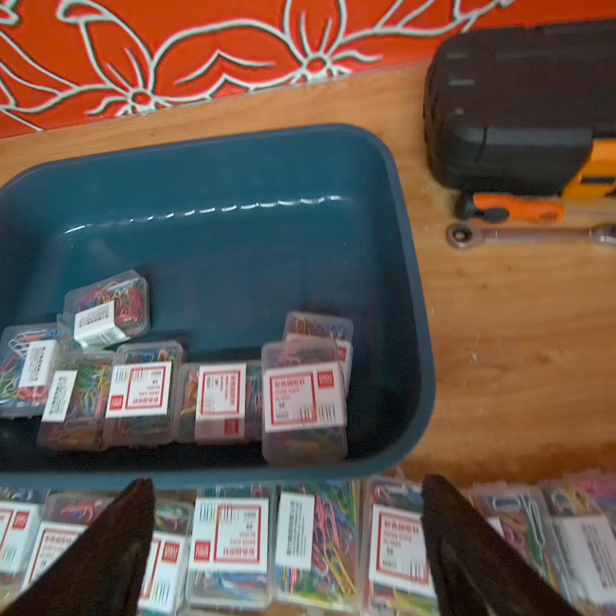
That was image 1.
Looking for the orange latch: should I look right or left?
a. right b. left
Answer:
a.
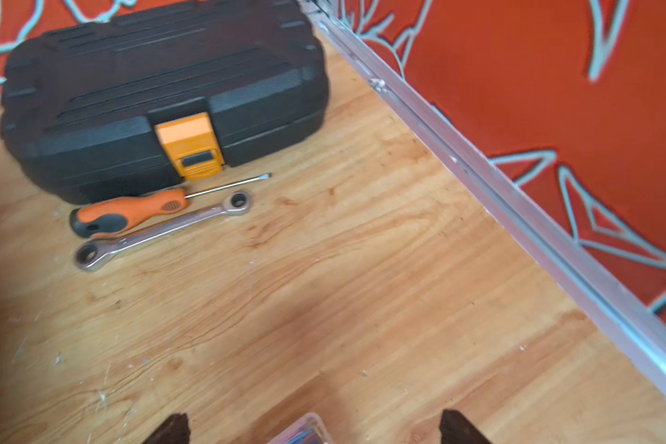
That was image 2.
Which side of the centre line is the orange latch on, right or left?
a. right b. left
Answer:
b.
